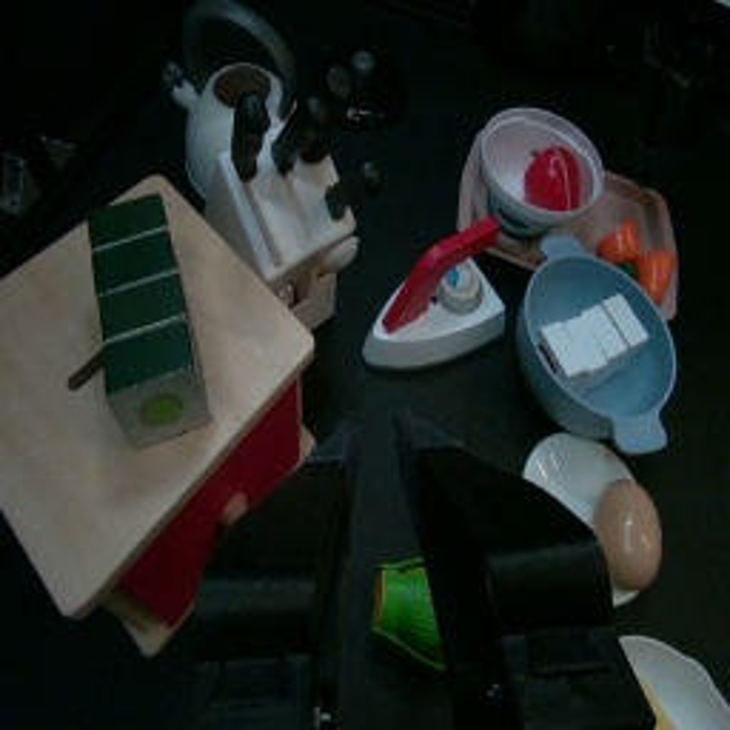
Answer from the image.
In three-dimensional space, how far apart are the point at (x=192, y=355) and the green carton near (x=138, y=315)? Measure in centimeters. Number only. 3.1
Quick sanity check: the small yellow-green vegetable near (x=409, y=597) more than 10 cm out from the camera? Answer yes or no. yes
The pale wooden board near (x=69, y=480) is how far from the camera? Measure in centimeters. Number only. 21.0
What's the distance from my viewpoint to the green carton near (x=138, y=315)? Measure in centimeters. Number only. 20.2
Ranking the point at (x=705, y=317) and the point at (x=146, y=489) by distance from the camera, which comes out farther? point at (x=705, y=317)
